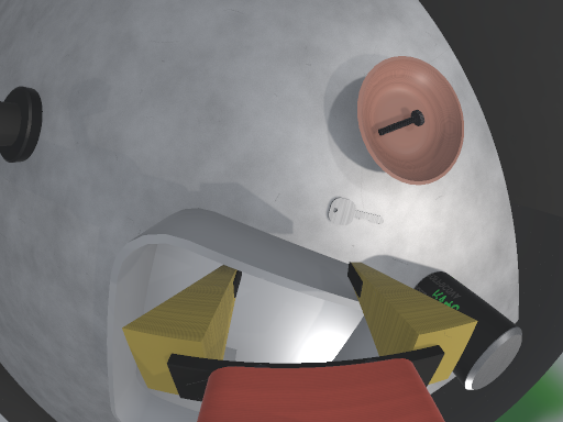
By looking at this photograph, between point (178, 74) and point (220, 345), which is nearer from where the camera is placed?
point (220, 345)

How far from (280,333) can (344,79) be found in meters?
0.245

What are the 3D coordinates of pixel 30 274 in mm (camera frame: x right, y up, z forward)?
(-342, -86, 207)

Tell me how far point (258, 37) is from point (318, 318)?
26.3 centimetres

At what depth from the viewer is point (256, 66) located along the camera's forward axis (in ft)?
0.591

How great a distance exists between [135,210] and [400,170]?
23.3cm

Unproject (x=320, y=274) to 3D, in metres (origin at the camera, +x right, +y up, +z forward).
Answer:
(0.027, -0.044, 0.168)

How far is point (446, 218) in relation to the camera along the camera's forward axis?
218mm

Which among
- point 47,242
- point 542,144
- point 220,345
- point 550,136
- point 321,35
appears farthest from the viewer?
point 542,144

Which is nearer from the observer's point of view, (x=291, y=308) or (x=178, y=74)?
(x=178, y=74)

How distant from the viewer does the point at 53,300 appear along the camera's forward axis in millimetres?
217

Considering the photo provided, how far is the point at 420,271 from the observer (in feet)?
0.750

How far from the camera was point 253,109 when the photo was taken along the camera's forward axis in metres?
0.188

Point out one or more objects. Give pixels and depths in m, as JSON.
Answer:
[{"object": "bowl", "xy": [396, 103], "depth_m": 0.188}, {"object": "bin", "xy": [257, 309], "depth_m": 0.223}, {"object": "bolt", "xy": [415, 119], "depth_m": 0.180}, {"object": "can", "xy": [487, 336], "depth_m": 0.123}, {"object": "key", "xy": [349, 212], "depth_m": 0.207}]

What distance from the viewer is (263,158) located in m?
0.197

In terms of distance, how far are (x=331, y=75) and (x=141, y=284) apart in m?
0.243

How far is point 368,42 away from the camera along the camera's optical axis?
0.585ft

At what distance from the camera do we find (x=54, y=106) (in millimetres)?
170
